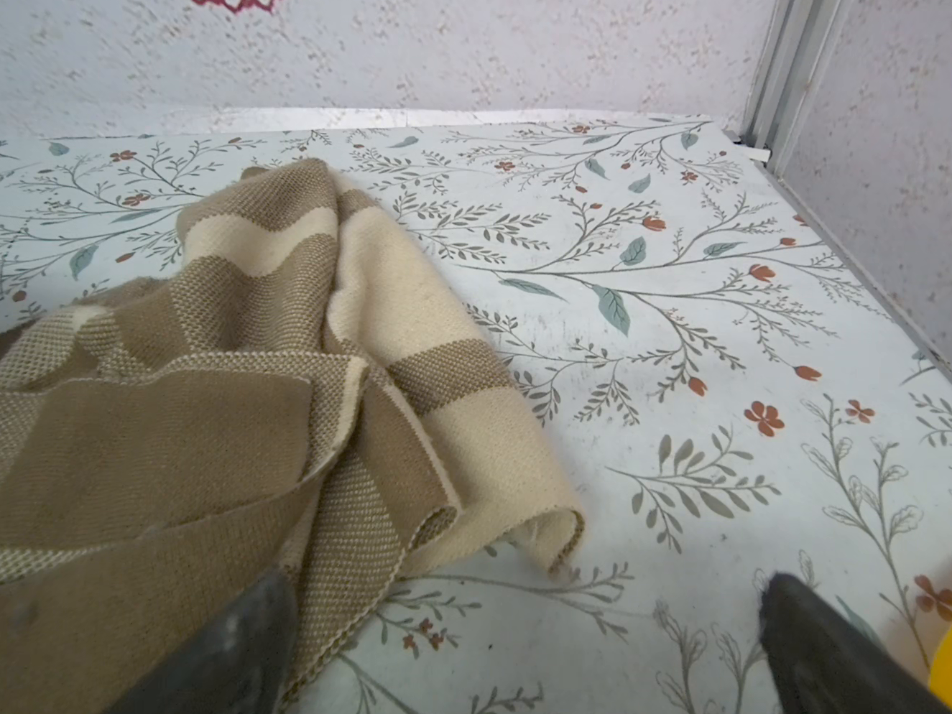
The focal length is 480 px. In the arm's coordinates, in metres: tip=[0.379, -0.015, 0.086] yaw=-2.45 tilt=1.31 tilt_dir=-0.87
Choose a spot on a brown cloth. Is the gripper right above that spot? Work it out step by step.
Brown cloth: pixel (274, 408)
Spot straight below the gripper: (532, 711)
Offset right in the picture: about -0.096 m
Offset up in the picture: about 0.077 m
Picture right, in the arm's axes = (cos(yaw), sin(yaw)) = (cos(-2.45), sin(-2.45)) = (-0.770, -0.638)
Picture up, in the arm's axes = (-sin(yaw), cos(yaw)) = (0.638, -0.770)
Move = offset right * picture right + offset up * picture up = -0.096 * (-0.770, -0.638) + 0.077 * (0.638, -0.770) = (0.123, 0.002) m
Target = tip + move = (0.379, -0.015) + (0.123, 0.002) = (0.502, -0.013) m
Length of the move = sqrt(0.123^2 + 0.002^2) = 0.123 m
Lined up (within 0.02 m)? 0.123 >= 0.02, so no
